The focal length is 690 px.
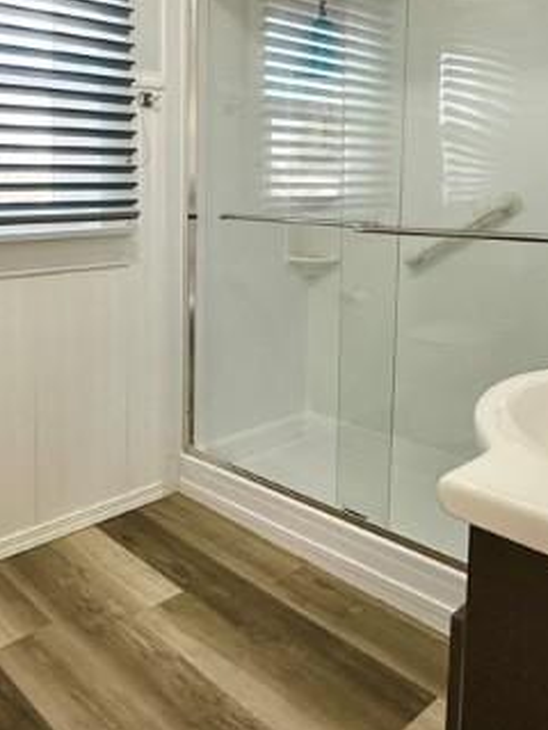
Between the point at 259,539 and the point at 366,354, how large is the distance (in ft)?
2.92

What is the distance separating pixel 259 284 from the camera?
2786 mm

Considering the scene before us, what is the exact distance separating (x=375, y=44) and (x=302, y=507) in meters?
1.71

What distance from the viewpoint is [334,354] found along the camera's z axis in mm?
2971

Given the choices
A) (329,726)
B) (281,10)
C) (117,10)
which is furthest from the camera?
(281,10)

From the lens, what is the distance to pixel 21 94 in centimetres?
181

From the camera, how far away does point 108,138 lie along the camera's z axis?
6.74 ft

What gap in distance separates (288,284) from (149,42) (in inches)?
45.5

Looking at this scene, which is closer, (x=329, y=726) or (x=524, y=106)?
(x=329, y=726)

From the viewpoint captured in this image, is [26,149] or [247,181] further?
[247,181]

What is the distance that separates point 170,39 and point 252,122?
1.61 ft

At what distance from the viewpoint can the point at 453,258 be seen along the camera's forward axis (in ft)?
8.81

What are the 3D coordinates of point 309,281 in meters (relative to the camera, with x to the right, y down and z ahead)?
(0.13, -0.38, 2.94)

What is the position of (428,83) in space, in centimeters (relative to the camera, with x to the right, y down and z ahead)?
(58, -109, 259)

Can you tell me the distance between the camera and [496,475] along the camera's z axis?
2.56 ft

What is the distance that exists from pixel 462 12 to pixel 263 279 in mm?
1251

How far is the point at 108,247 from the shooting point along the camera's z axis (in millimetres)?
2186

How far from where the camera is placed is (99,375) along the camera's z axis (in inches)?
89.6

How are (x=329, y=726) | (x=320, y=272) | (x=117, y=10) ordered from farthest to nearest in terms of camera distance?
1. (x=320, y=272)
2. (x=117, y=10)
3. (x=329, y=726)

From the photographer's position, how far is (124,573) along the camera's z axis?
2.11m

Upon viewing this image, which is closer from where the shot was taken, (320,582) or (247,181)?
(320,582)

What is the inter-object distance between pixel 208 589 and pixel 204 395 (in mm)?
751

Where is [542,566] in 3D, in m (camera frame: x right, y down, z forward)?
(0.25, 0.18, 0.76)
